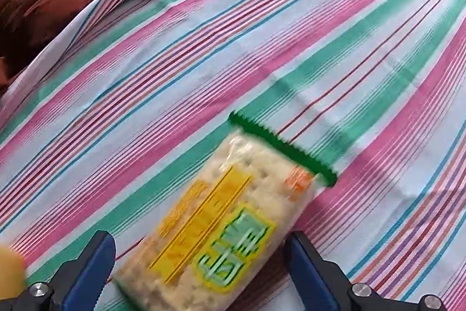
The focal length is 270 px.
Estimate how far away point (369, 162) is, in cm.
12.1
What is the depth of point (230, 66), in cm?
16.5
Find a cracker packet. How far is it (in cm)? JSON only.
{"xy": [243, 202], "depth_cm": 10.8}
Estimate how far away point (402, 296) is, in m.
0.091
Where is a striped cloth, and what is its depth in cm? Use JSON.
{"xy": [332, 25], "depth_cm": 15.9}
